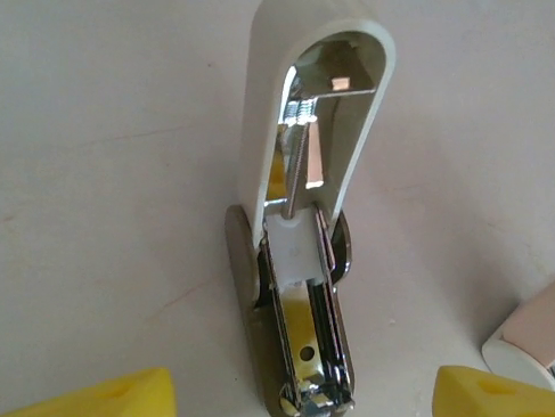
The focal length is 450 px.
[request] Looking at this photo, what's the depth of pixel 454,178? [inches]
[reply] 6.0 in
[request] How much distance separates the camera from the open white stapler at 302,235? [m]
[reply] 0.112 m
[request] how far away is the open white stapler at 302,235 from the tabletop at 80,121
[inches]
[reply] 2.7 in
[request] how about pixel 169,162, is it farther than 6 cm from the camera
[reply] yes
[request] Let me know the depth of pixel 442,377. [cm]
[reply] 8.6 cm
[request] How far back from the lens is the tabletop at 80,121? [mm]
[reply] 124 mm
